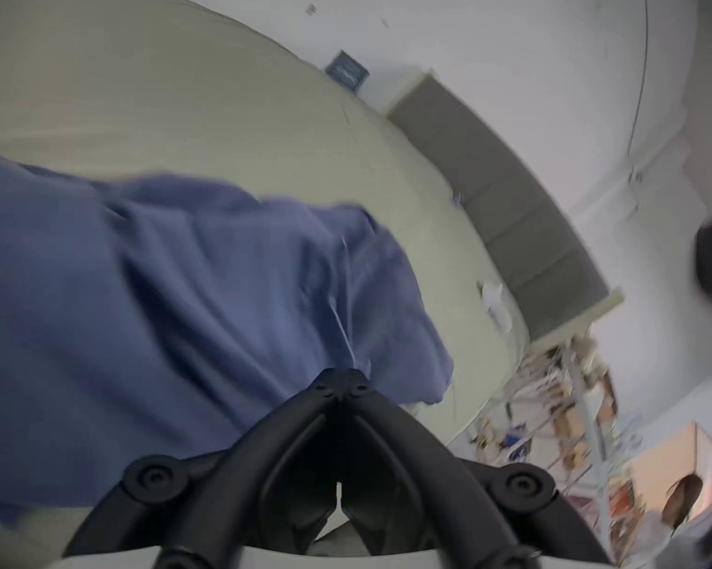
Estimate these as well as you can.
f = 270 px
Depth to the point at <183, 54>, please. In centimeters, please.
About 22.6 centimeters
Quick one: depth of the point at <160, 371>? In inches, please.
About 3.9 inches
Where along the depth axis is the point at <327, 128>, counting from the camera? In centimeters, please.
About 42.8 centimeters
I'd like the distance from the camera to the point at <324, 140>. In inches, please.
About 15.2 inches
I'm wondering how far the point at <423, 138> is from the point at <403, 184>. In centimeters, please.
About 56.2 centimeters
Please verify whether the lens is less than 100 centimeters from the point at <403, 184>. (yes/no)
Yes
